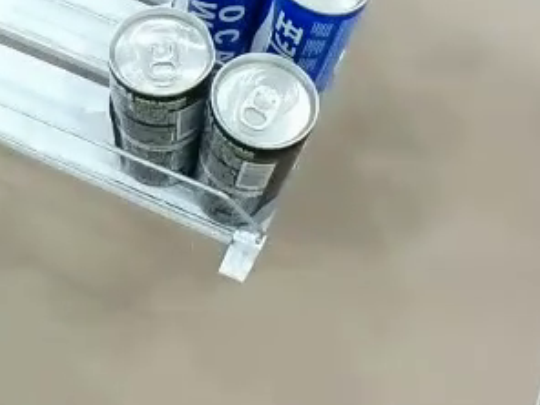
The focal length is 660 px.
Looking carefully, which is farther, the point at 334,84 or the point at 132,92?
the point at 334,84

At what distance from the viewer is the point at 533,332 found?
0.431 metres

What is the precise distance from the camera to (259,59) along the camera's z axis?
31.5cm

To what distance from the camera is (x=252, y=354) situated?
39.0 cm

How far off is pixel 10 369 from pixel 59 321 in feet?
0.137

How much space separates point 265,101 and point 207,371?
16.9 centimetres

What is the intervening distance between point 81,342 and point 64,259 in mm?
52

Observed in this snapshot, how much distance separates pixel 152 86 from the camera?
0.302m

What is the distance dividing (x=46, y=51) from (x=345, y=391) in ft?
0.999

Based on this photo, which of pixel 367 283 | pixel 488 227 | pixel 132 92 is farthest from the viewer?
pixel 488 227

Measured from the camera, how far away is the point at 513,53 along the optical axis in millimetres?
518

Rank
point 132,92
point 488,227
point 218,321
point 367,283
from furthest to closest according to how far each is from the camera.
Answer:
point 488,227
point 367,283
point 218,321
point 132,92

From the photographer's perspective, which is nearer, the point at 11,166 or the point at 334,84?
the point at 11,166

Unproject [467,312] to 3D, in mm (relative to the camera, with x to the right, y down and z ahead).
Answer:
(134, 73, 426)

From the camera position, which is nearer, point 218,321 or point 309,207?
point 218,321

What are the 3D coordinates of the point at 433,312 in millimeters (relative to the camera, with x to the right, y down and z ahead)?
(109, 72, 421)

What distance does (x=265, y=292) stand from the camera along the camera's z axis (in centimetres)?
40.5

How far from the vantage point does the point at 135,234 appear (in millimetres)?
402

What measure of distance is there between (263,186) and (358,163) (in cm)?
12.4

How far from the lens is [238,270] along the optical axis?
40.2cm

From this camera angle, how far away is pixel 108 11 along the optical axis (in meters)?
0.450

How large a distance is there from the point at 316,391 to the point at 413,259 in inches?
4.36

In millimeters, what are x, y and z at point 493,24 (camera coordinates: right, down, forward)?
(191, -151, 525)
